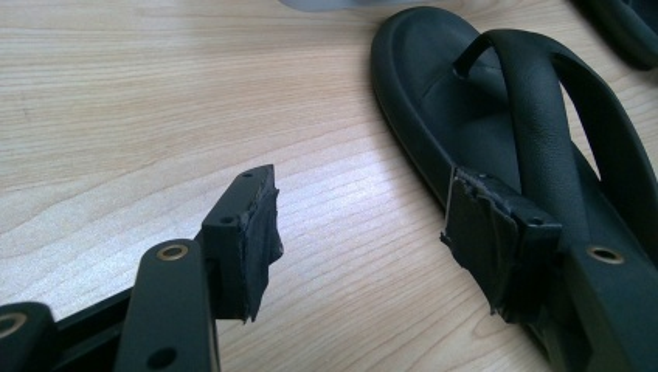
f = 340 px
The camera's distance to the point at (601, 179) comes out to 203 millimetres.
From the camera's viewpoint, the closer of the point at (312, 337) and the point at (421, 225) is the point at (312, 337).
The distance of the point at (368, 148) from the point at (601, 179) is about 144 millimetres.
